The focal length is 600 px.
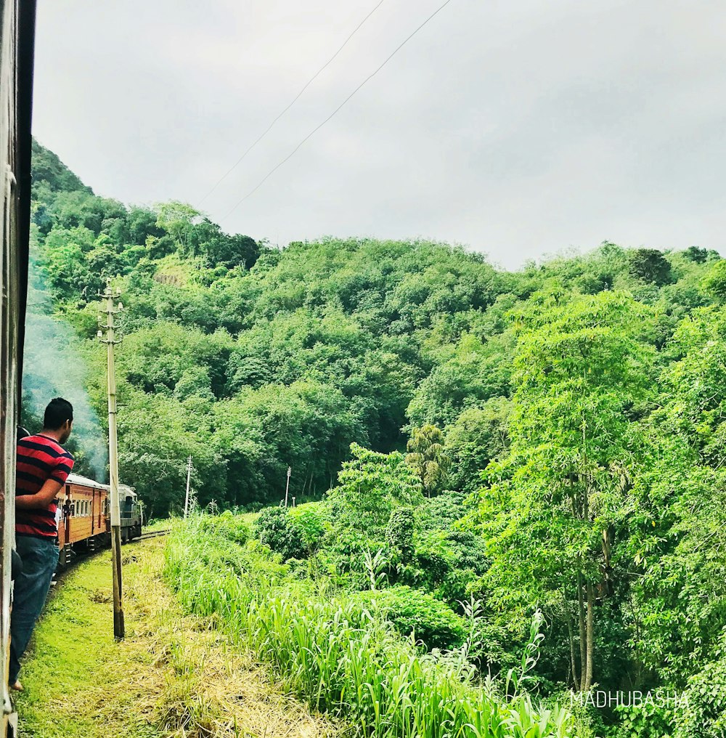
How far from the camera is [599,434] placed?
41.1 ft

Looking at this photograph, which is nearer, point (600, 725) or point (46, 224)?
point (600, 725)

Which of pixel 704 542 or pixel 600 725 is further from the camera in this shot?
pixel 600 725

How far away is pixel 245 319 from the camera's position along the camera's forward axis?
5503 centimetres

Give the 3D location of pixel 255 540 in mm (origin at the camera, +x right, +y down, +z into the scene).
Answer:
(-2363, 3748, 13219)

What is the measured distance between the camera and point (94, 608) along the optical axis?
6.91 m

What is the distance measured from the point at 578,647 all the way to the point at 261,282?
49.5 m

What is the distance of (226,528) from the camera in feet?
43.8

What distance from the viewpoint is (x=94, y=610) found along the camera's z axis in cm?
680

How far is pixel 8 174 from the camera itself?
1.65m

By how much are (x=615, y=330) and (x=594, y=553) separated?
17.0 ft

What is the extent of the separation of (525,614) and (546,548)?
1909 millimetres

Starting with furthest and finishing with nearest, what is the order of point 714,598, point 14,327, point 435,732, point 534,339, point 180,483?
point 180,483
point 534,339
point 714,598
point 435,732
point 14,327

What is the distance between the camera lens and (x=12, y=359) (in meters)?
2.03

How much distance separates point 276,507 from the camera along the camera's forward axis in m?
15.6

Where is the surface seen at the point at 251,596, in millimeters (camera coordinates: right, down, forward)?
(-953, 1946, 5156)

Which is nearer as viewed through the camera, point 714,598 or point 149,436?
point 714,598

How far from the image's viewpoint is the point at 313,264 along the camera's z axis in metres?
64.7

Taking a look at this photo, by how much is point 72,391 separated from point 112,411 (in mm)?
23662

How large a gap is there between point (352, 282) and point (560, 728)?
61.3 m

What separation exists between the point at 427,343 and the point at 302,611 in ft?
157

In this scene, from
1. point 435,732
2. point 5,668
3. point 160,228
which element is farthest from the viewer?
point 160,228

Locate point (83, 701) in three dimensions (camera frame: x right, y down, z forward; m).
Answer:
(-1.77, 2.10, 3.82)
